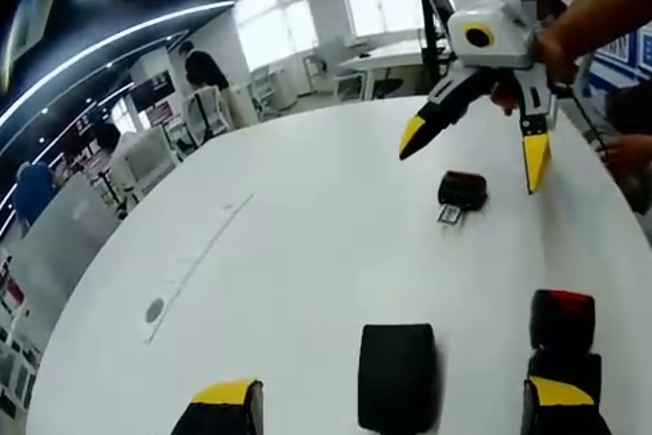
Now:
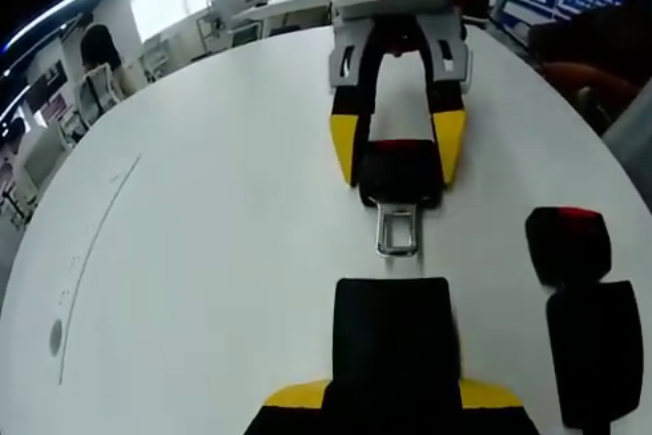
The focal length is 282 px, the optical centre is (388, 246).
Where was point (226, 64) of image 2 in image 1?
[331, 123]
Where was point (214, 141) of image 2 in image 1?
[318, 198]
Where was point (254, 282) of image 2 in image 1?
[333, 310]
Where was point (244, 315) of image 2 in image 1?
[321, 330]
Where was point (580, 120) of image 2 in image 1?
[625, 203]
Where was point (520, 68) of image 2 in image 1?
[582, 150]
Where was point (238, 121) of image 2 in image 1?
[339, 185]
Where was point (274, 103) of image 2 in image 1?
[369, 174]
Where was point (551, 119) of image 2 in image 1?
[595, 204]
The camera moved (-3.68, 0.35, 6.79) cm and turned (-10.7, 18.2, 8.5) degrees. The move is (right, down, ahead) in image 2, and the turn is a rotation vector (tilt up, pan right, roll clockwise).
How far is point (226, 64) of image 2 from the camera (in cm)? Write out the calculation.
Match in image 1: (331, 123)
Lens distortion: too large to triangulate
Estimated depth ≈ 39.7 cm
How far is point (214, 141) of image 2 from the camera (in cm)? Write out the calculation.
Match in image 1: (318, 198)
Lens distortion: too large to triangulate
Estimated depth ≈ 23.6 cm
